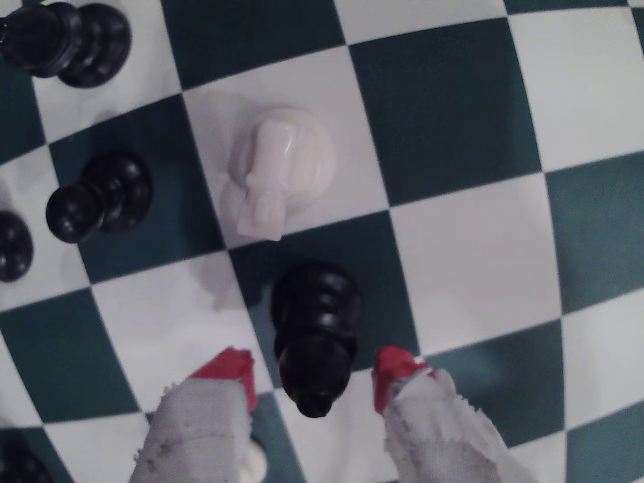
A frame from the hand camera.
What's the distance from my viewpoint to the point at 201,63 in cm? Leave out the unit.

10.9

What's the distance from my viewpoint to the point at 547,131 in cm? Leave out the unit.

11.2

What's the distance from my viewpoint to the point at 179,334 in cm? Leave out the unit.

12.5

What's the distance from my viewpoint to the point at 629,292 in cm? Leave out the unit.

12.1

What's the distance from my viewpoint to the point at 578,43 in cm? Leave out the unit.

10.6

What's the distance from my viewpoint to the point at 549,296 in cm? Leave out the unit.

12.2

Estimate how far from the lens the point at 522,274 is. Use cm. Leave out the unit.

12.0

